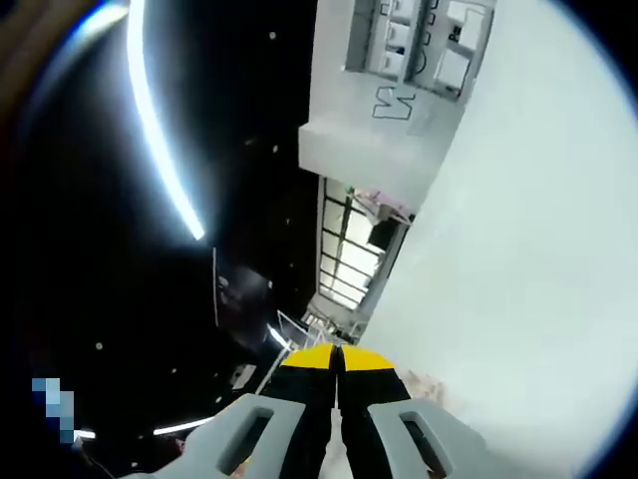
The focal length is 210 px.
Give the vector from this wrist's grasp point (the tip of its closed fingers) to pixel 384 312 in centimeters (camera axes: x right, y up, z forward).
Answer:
(16.5, -15.9, 54.8)

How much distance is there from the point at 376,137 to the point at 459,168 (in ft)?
7.282

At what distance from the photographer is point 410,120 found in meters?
2.055

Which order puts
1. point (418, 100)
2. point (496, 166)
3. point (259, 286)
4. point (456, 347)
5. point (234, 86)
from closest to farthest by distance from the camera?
point (456, 347), point (496, 166), point (259, 286), point (234, 86), point (418, 100)

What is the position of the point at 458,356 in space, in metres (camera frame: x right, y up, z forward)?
(0.108, -0.092, 0.140)

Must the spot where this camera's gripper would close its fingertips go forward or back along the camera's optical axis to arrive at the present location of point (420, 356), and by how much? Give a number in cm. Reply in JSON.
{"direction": "forward", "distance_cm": 9.0}

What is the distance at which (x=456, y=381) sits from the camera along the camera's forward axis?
12.0cm

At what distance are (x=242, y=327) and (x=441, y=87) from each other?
2.667 m

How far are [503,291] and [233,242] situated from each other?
3047 mm

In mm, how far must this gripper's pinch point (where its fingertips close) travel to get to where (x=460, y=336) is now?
113

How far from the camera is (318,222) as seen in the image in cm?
454.7

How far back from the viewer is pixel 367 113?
220.8 cm

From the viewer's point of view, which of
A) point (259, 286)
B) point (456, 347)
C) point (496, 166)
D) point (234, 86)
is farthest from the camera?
point (234, 86)

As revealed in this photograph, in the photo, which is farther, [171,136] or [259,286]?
[171,136]

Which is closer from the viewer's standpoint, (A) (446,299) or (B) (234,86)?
(A) (446,299)

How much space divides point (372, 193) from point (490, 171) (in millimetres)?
2705

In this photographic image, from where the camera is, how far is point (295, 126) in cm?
261.8

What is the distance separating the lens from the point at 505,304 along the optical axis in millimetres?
111

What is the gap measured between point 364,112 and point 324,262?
158.96 inches

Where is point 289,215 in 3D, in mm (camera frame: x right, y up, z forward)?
(-736, 591, 3587)

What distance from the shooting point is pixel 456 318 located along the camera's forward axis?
18.3 cm

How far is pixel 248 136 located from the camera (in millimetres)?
2113

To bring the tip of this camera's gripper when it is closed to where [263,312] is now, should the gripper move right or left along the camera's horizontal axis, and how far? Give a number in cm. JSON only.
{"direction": "left", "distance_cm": 31.9}

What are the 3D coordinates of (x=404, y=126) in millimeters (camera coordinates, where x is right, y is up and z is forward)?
(870, 1482, 2132)

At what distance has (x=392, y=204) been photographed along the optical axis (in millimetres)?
2681

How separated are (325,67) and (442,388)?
3017 millimetres

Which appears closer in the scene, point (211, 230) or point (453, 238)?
point (453, 238)
